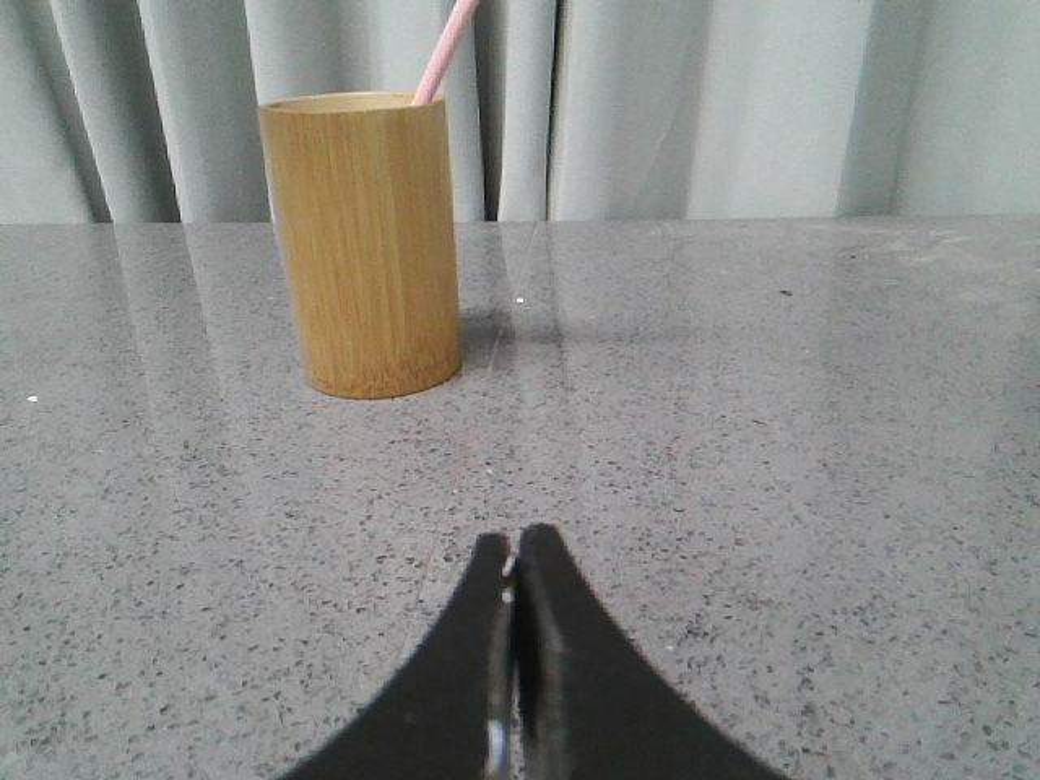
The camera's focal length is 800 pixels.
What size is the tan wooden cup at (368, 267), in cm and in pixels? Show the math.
Actual size ≈ 14.5 cm
Endpoints: (349, 93), (383, 395)
Apparent size = √((383 − 349)² + (395 − 93)²) = 304 px
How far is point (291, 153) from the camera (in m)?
0.329
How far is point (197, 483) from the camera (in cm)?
31.0
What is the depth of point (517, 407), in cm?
36.0
